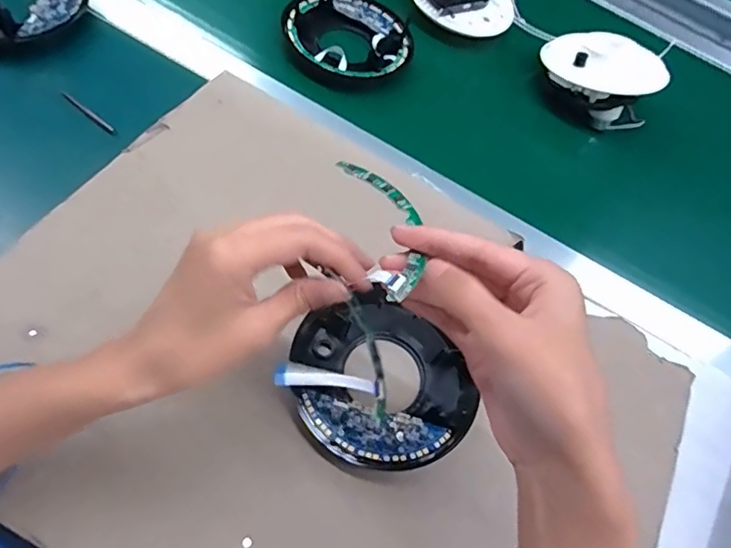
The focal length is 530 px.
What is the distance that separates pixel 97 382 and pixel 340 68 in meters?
0.372

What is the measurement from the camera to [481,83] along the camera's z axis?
0.627m

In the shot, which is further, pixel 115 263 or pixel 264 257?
pixel 115 263

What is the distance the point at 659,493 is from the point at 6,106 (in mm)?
562

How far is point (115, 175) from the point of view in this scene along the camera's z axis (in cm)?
40.9

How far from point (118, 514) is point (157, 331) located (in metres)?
0.133

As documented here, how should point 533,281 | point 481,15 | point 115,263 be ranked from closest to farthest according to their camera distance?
point 533,281 < point 115,263 < point 481,15

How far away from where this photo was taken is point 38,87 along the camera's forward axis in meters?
0.436

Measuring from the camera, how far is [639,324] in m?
0.434

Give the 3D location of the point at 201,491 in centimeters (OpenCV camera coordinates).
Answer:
(-9.9, 13.1, 31.6)

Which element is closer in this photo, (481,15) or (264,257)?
(264,257)

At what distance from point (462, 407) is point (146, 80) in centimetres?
37.5

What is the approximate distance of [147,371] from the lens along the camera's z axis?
0.787ft

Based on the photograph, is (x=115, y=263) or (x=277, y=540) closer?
(x=277, y=540)

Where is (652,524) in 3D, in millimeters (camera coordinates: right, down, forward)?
(189, 166, 345)

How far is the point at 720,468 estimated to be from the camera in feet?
1.262

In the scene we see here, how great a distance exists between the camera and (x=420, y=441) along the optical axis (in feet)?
1.114

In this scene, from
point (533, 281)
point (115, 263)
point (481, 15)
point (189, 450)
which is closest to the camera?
point (533, 281)

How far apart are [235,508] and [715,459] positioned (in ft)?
1.134

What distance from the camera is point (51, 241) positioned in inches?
14.40

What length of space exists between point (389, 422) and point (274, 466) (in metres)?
0.078

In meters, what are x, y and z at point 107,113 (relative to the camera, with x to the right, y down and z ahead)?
(-0.211, -0.131, 0.439)

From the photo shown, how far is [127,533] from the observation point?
0.965 feet
